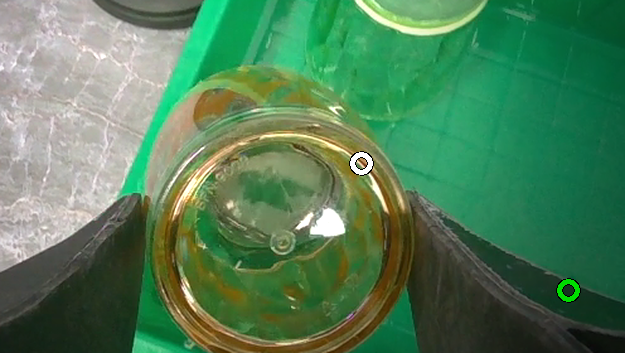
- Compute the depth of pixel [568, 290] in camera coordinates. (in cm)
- Around 8.6 cm.
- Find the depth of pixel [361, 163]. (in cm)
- Close to 13.3 cm.
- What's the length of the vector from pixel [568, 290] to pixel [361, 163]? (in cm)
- 5.8 cm
